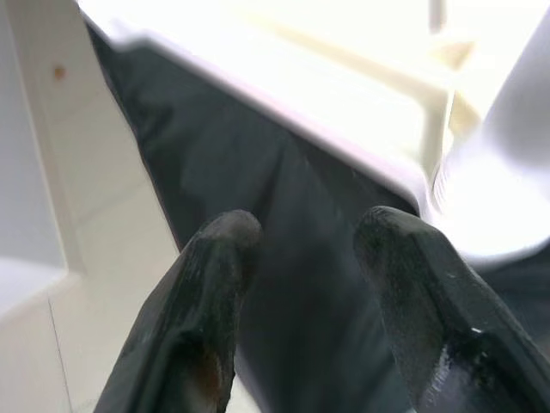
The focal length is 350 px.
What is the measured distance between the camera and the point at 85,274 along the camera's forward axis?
848 mm

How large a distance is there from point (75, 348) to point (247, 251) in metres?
0.938

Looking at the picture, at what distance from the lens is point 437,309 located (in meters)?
0.061

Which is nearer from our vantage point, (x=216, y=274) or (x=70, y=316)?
(x=216, y=274)

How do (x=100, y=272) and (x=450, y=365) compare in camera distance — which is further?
(x=100, y=272)

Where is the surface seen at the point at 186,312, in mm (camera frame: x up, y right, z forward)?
(-19, -16, 61)

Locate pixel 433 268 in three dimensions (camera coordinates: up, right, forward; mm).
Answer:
(-12, 30, 66)

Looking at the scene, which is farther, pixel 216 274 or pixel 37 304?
pixel 37 304

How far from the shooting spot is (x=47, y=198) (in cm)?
85.6

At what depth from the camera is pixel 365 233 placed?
0.092 m

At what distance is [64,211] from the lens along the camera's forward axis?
0.888 meters

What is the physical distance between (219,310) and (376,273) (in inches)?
1.61

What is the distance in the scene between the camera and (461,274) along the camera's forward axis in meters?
0.065

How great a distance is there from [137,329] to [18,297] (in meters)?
1.003

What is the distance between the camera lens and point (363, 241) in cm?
9.2

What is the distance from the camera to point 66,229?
879mm

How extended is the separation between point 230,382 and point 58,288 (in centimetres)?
96.2

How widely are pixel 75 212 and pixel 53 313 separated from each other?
25.0 centimetres

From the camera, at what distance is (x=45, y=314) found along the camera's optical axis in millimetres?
871

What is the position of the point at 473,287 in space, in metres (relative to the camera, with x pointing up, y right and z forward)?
(-0.015, 0.036, 0.062)

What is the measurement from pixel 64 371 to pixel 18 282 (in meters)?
0.236
